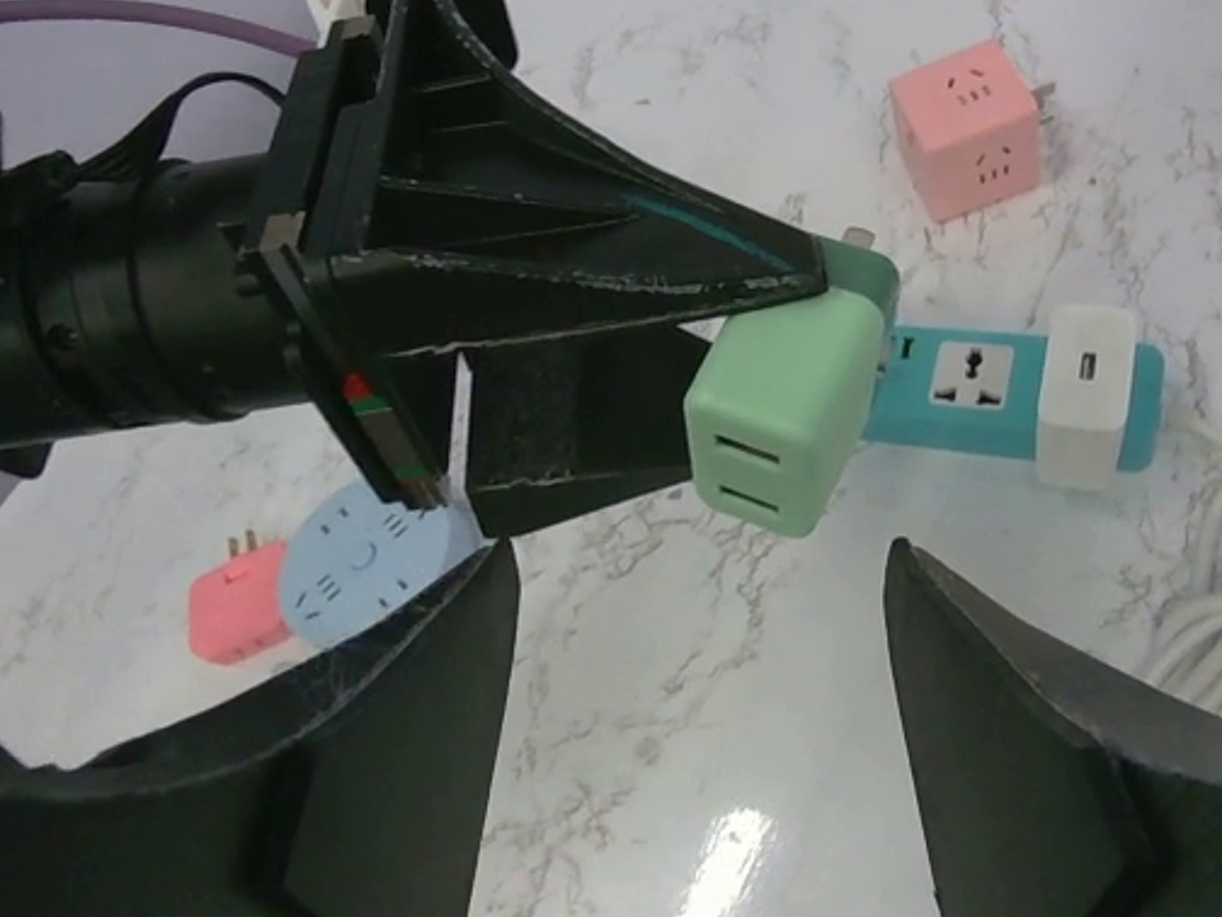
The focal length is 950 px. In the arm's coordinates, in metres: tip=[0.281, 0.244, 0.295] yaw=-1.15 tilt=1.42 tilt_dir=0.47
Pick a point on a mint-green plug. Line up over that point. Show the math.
Mint-green plug: pixel (781, 413)
Where the gripper would land: (913, 838)
Gap right in the image ≈ 0.014 m (measured in the arm's xy plane; from this camera angle, the point appears left of the landing spot)
Gap up in the image ≈ 0.027 m
Image right, in the arm's axes = (cos(yaw), sin(yaw)) = (cos(-1.15), sin(-1.15)) = (0.408, -0.913)
Image up, in the arm's axes = (-sin(yaw), cos(yaw)) = (0.913, 0.408)
Move = gap right × image right + gap up × image up = 0.014 × (0.408, -0.913) + 0.027 × (0.913, 0.408) = (0.030, -0.002) m
Target = tip + move = (0.281, 0.244) + (0.030, -0.002) = (0.311, 0.242) m
Distance to move = √(0.030² + (-0.002)²) = 0.030 m
Lined up before the move (within 0.02 m)? 0.030 ≥ 0.02, so no
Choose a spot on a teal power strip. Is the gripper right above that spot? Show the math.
Teal power strip: pixel (983, 396)
Where the gripper would land: (913, 838)
Gap right in the image ≈ 0.055 m
Gap up in the image ≈ 0.178 m
Image right, in the arm's axes = (cos(yaw), sin(yaw)) = (cos(-1.15), sin(-1.15)) = (0.408, -0.913)
Image up, in the arm's axes = (-sin(yaw), cos(yaw)) = (0.913, 0.408)
Move = gap right × image right + gap up × image up = 0.055 × (0.408, -0.913) + 0.178 × (0.913, 0.408) = (0.185, 0.022) m
Target = tip + move = (0.281, 0.244) + (0.185, 0.022) = (0.466, 0.266) m
Distance to move = √(0.185² + 0.022²) = 0.186 m
Lined up (within 0.02 m)? 0.186 ≥ 0.02, so no
